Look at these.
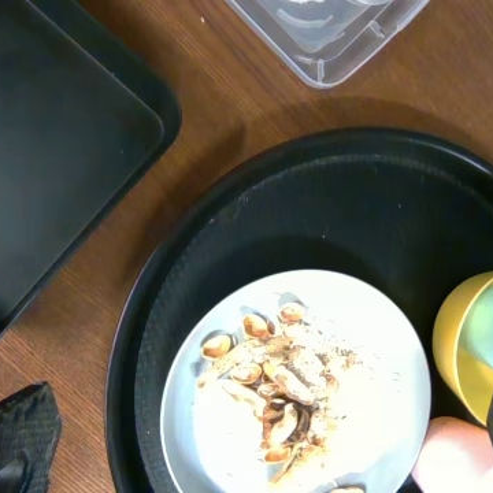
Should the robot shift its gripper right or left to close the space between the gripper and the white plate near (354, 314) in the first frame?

Right

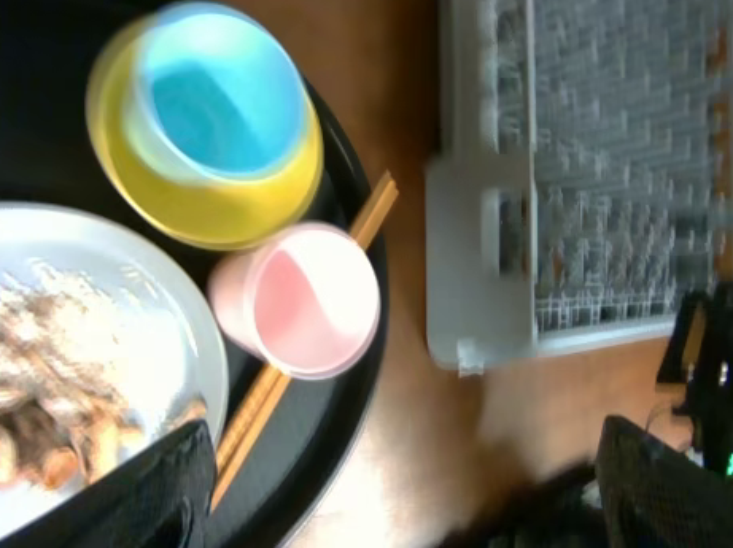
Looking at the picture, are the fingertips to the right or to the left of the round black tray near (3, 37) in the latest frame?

Right

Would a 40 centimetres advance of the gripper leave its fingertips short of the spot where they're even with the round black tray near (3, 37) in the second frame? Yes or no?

No

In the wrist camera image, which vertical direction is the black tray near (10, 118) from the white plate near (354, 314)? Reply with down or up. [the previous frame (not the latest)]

Up

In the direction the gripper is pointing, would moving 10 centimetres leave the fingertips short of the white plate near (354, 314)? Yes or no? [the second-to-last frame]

Yes

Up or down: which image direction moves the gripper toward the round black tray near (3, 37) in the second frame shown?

Up

